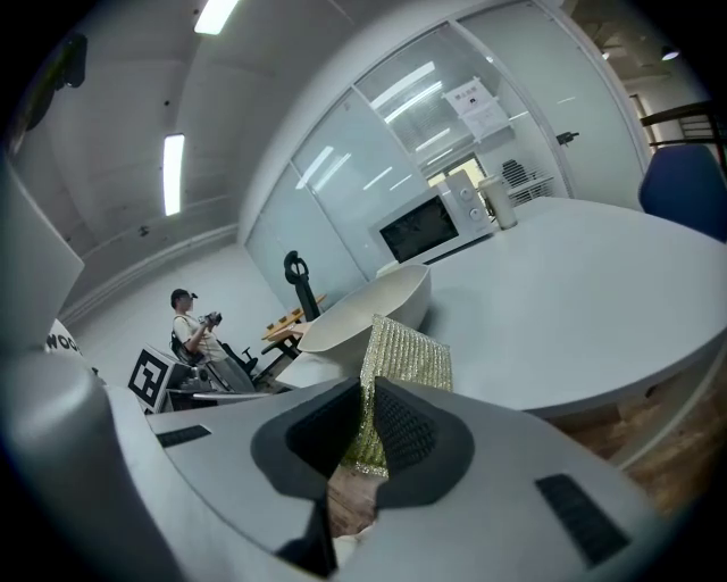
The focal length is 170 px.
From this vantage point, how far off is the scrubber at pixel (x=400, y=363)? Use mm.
120mm from the camera.
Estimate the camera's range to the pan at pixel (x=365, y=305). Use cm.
Estimated at 48.0cm.
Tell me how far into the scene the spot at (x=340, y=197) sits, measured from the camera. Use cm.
Looks like 166.7cm.
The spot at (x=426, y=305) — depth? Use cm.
Around 28.3cm.
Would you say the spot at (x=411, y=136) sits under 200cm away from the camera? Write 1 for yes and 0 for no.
1
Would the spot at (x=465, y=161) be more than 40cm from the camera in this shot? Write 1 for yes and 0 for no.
1
